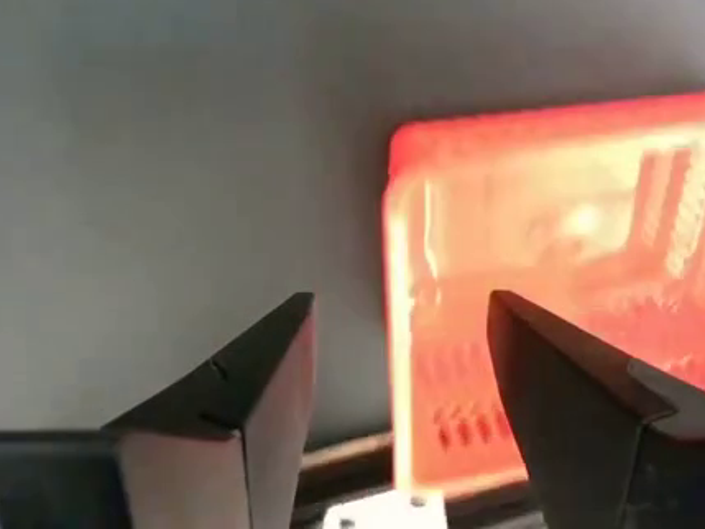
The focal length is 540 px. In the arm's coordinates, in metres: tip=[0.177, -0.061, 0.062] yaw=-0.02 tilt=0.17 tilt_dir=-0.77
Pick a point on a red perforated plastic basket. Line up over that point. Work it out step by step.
Red perforated plastic basket: pixel (681, 216)
Going straight down, the gripper lands at: (369, 190)
Error right in the picture ≈ 0.114 m
Error up in the picture ≈ -0.016 m
Picture right, in the arm's axes = (cos(yaw), sin(yaw)) = (cos(-0.02), sin(-0.02)) = (1.000, -0.020)
Picture up, in the arm's axes = (-sin(yaw), cos(yaw)) = (0.020, 1.000)
Move = error right × picture right + error up × picture up = 0.114 × (1.000, -0.020) + (-0.016) × (0.020, 1.000) = (0.114, -0.018) m
Goal = tip + move = (0.177, -0.061) + (0.114, -0.018) = (0.291, -0.079) m
Length of the move = √(0.114² + (-0.018)²) = 0.115 m
Already lined up (within 0.02 m)? 0.115 ≥ 0.02, so no
